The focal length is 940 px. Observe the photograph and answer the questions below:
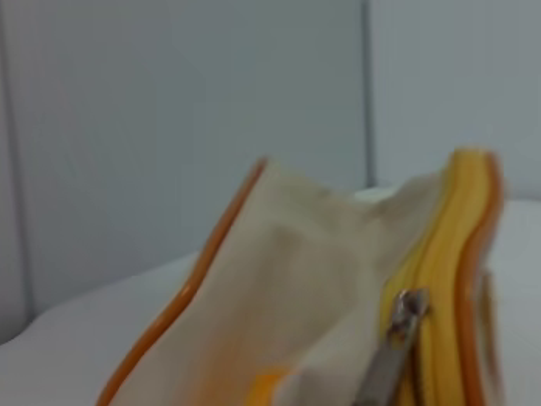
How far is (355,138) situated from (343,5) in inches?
4.79

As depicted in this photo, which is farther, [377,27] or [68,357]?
[377,27]

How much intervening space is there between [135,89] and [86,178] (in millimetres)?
71

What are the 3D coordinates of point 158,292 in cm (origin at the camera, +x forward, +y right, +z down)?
(59.0, -7.0, 5.6)

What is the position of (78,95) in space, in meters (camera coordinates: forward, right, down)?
(0.563, -0.116, -0.065)

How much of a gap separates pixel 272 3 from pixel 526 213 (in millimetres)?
265

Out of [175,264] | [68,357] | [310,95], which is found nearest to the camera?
[68,357]

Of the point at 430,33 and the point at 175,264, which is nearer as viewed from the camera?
the point at 175,264

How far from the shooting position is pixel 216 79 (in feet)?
2.22

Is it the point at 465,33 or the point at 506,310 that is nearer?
the point at 506,310

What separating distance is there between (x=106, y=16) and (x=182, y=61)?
3.13 inches

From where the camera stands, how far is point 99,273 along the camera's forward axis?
59.5 cm

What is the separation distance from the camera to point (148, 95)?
0.62 metres

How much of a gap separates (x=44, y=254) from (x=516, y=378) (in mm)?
273

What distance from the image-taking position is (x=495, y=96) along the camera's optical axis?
0.81m

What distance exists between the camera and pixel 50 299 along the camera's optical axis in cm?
56.2

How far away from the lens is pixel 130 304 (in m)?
0.57

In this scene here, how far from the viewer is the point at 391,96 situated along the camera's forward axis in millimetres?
857

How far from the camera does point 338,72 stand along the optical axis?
0.82m

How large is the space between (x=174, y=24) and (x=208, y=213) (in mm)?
141

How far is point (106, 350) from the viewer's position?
49.8 cm

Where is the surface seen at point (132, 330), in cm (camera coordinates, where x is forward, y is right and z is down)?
(52.7, -7.7, 7.1)

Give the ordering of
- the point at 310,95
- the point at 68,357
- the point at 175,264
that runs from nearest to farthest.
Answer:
the point at 68,357 < the point at 175,264 < the point at 310,95
